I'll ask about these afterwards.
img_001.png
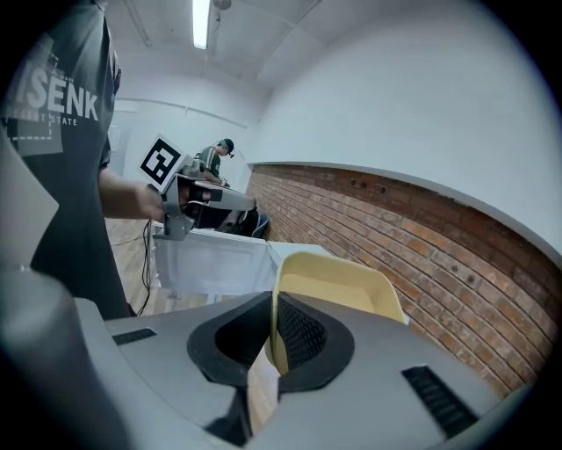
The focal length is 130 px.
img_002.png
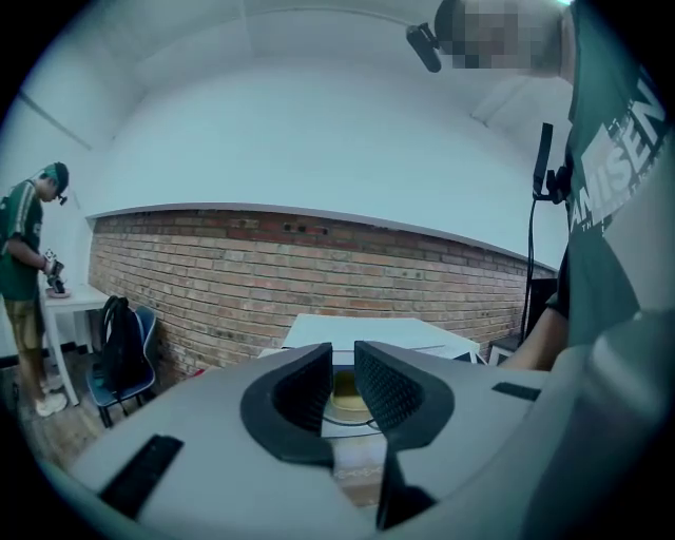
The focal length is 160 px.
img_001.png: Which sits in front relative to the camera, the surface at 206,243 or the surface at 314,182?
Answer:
I'd say the surface at 206,243.
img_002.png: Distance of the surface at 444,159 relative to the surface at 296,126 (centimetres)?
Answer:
They're about 95.3 centimetres apart.
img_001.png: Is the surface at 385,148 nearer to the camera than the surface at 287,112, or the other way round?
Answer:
That's the surface at 385,148.
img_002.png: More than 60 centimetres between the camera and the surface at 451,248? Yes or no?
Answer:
yes
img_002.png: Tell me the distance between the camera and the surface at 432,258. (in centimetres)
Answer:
I'd estimate 88.1 centimetres.
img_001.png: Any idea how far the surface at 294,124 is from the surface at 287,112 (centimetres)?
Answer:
~41.3 centimetres
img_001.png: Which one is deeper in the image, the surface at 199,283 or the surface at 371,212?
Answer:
The surface at 371,212 is the farther one.
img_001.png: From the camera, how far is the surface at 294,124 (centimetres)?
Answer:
Close to 115.5 centimetres.
